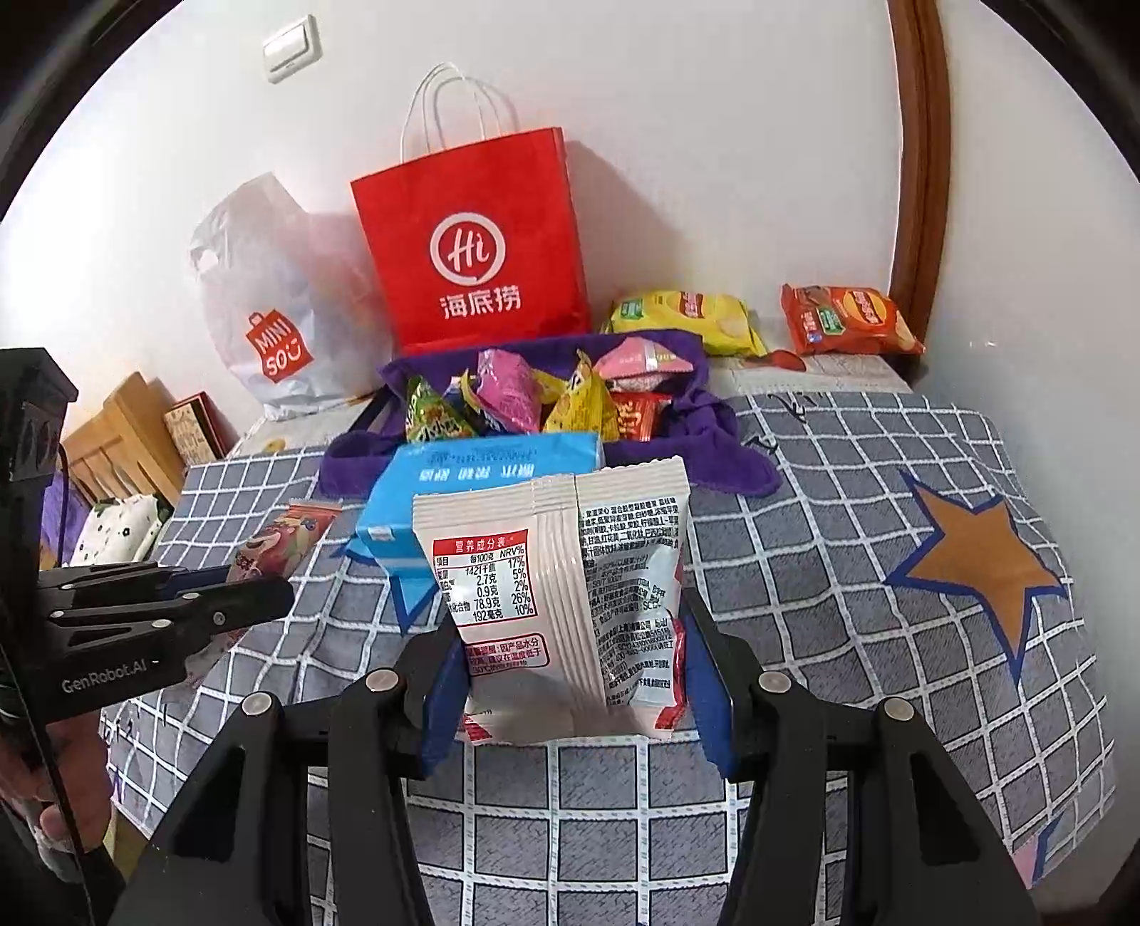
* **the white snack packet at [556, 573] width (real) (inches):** 2
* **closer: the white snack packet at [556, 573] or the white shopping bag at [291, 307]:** white snack packet
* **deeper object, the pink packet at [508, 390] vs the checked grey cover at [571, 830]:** pink packet
